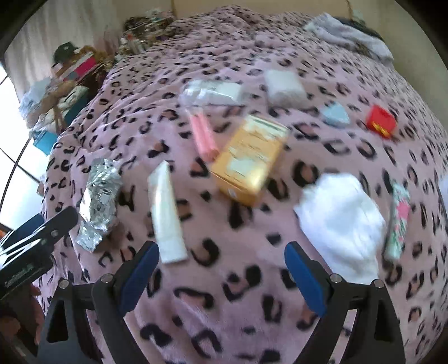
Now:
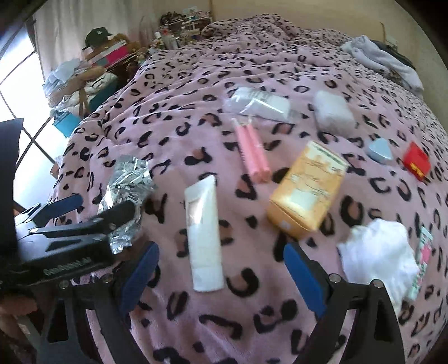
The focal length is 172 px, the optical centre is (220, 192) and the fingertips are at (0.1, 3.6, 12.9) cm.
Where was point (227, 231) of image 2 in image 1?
[186, 208]
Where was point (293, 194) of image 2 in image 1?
[232, 164]
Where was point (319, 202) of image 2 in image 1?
[258, 167]
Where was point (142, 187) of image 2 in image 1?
[113, 182]
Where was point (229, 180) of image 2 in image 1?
[184, 164]
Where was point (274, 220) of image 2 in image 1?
[224, 191]
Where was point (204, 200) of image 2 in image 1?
[161, 183]
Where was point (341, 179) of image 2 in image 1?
[279, 144]
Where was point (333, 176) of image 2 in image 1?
[271, 142]
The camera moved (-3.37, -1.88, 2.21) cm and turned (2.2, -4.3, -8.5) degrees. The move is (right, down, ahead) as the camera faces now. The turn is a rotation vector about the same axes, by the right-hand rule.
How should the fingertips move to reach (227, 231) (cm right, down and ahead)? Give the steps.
In image 1: (186, 208)
Lens distortion: small
Without the rotation = (186, 208) rotated by (-2.2, 4.3, 8.5) degrees = (197, 210)
Shift in x = 197 - 227 = -30 px
Pixels from centre = 197 - 220 = -23 px
Depth = (focal length · move right - pixels from centre · move ahead) / shift = (172 · (-3.37) - (-23) · 2.21) / (-30) = (-579.64 - (-50.83)) / (-30) = -528.81 / (-30) = 17.6 cm
Right of the camera = (x - centre x) · depth / focal length = (227 - 220) · 17.6 / 172 = 0.7 cm
Down from the camera = (y - centre y) · depth / focal length = (231 - 192) · 17.6 / 172 = 4.0 cm
Offset = (right, down, depth) - fingertips = (0.7, 4.0, 17.6) - (0.1, 3.6, 12.9) = (0.6, 0.4, 4.7) cm
Would closing now pinch that exact spot? no
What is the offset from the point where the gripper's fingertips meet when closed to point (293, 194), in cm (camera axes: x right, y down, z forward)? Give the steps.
In image 1: (232, 164)
Lens distortion: too large to triangulate
Estimated depth ≈ 13.0 cm
Right of the camera ≈ 5.9 cm
Down from the camera ≈ 0.1 cm
Offset = (right, down, depth) - fingertips = (5.9, 0.1, 13.0) - (0.1, 3.6, 12.9) = (5.8, -3.5, 0.1) cm
Would closing now pinch that exact spot? no
